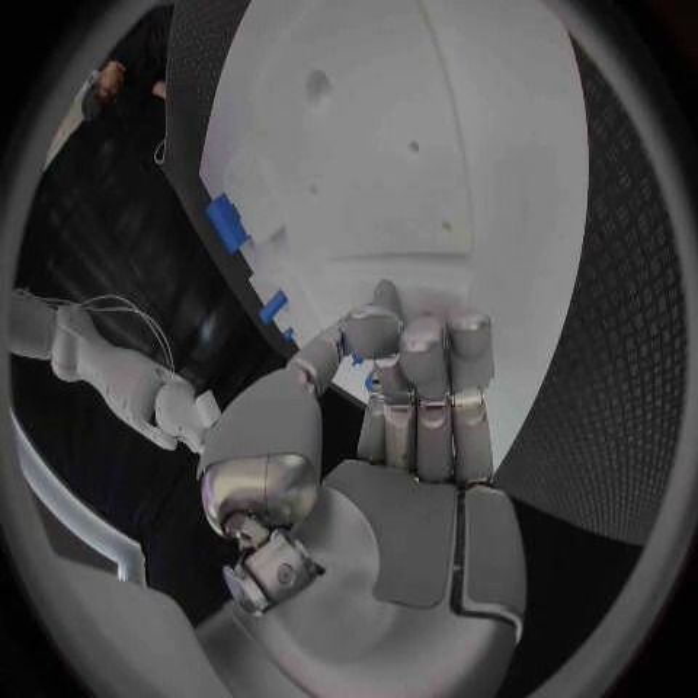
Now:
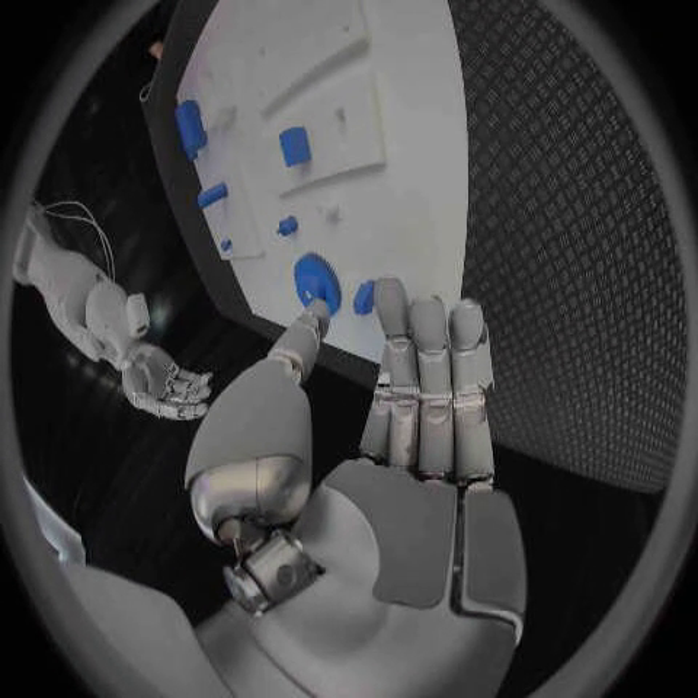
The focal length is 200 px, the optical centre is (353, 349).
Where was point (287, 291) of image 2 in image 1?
[355, 378]
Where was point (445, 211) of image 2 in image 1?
[515, 400]
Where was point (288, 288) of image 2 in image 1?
[357, 378]
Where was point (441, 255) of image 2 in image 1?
[505, 418]
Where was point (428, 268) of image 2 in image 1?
[493, 420]
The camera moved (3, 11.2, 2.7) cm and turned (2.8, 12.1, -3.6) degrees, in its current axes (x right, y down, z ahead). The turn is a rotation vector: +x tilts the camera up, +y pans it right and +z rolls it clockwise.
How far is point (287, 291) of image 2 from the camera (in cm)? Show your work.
Same point in image 1: (355, 378)
Lens distortion: too large to triangulate
Estimated depth ≈ 26.4 cm
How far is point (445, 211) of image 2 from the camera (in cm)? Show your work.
Same point in image 1: (515, 400)
Lens distortion: too large to triangulate
Estimated depth ≈ 10.7 cm
